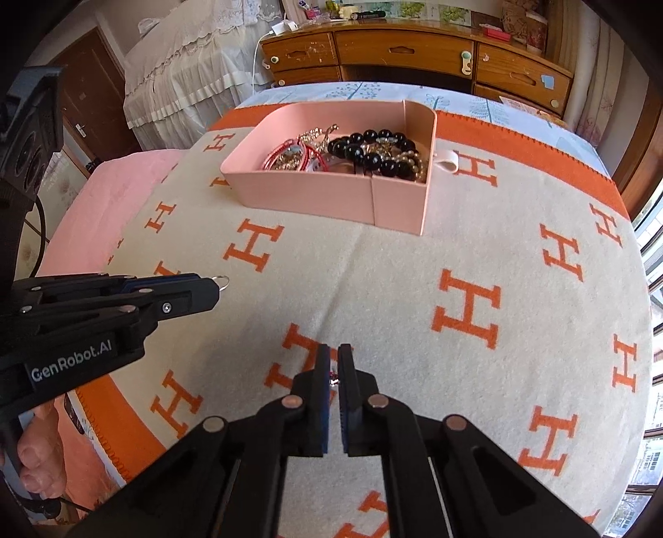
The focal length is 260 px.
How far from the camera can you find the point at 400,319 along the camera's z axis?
0.154 m

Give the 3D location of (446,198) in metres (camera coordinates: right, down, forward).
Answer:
(0.095, -0.073, 0.188)

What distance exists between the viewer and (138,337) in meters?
0.067

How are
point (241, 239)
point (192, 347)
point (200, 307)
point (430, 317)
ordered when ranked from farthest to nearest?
1. point (241, 239)
2. point (192, 347)
3. point (430, 317)
4. point (200, 307)

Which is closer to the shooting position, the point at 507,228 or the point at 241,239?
the point at 507,228

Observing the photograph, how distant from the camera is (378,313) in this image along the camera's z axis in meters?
0.158

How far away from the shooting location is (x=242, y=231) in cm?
21.3

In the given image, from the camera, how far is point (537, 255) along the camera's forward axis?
150 mm

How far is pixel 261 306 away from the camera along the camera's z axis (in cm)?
17.6

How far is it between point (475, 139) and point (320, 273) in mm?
234

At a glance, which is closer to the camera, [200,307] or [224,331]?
[200,307]

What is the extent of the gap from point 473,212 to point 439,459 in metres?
0.182

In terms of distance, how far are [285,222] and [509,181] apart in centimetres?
21.6

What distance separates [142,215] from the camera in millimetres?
279

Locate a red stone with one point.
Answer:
[333,379]

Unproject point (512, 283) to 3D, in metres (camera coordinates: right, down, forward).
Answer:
(0.127, -0.001, 0.147)

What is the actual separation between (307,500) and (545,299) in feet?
0.685

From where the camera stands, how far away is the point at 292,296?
17.5 cm
